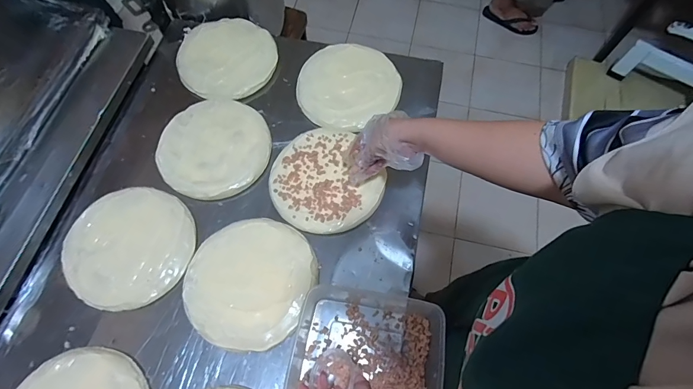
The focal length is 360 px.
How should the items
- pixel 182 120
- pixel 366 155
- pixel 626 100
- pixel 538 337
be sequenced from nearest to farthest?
pixel 538 337 → pixel 366 155 → pixel 182 120 → pixel 626 100

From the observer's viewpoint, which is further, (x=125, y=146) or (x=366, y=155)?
(x=125, y=146)

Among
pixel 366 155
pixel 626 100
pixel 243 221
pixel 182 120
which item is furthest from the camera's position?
pixel 626 100

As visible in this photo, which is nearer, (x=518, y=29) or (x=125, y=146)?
(x=125, y=146)

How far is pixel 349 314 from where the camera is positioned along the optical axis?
56.1 cm

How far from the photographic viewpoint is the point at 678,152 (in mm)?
214

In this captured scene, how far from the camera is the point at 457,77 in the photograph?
1624mm

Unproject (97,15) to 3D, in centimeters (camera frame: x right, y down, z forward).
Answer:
(-48.0, -34.6, 69.9)

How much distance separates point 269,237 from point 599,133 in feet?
1.501

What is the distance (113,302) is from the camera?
0.554 m

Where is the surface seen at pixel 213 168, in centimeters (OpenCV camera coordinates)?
(-23.6, -4.6, 64.4)

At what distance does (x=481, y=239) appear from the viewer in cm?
133.8

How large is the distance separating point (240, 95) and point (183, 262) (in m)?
0.330

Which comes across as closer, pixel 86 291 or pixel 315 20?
pixel 86 291

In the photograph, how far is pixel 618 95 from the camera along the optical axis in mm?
1592

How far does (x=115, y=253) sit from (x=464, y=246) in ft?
3.659

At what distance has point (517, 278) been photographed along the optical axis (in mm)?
300

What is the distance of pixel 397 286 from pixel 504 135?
289 millimetres

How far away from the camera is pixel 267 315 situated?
0.547 metres

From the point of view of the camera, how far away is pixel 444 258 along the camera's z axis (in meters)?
1.324

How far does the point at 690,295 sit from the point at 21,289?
800mm

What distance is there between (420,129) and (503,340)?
284mm

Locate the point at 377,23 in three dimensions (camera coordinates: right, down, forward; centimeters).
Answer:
(14.6, -82.1, 173.7)
